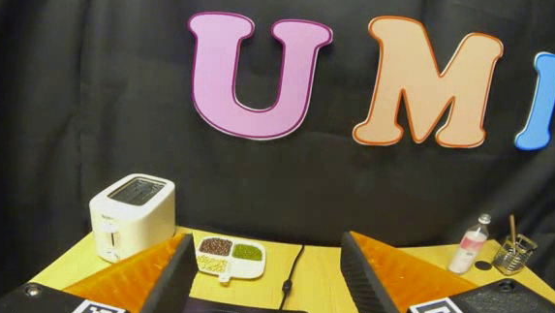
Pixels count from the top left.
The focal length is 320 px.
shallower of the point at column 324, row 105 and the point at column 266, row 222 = the point at column 324, row 105
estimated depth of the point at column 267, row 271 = 64.6 centimetres
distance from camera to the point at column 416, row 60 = 57.1 centimetres
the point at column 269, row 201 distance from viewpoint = 73.2 centimetres
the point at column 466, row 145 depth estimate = 65.1 centimetres
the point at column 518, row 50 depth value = 54.9 centimetres
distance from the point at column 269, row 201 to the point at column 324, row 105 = 28.6 centimetres
